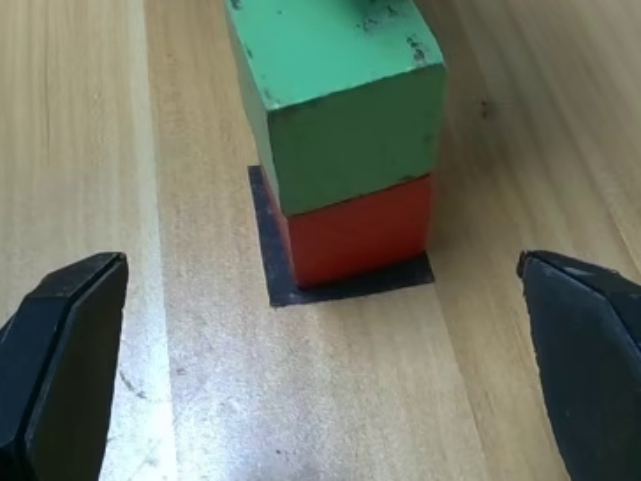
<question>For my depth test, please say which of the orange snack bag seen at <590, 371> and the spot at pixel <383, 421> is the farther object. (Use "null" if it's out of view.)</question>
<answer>null</answer>
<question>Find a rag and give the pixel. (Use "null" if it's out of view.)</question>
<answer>null</answer>
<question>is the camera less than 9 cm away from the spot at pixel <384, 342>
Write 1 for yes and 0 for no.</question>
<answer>0</answer>
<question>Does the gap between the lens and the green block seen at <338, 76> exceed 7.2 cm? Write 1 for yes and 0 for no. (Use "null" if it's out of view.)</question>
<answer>1</answer>
